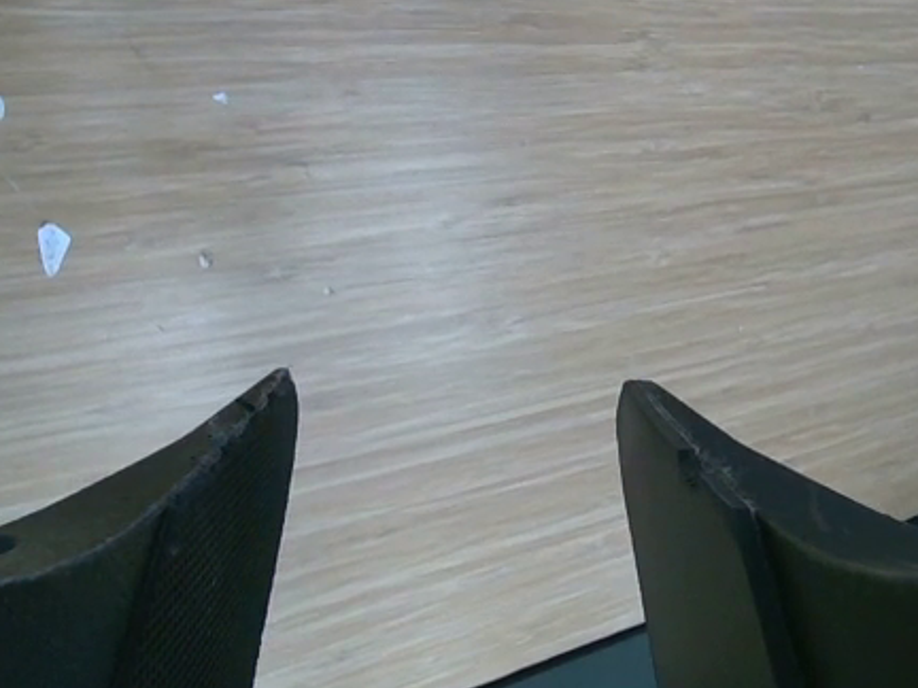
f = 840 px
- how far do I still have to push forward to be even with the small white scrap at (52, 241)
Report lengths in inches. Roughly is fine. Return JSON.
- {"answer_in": 4}
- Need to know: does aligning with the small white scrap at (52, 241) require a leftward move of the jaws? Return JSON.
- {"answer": true}
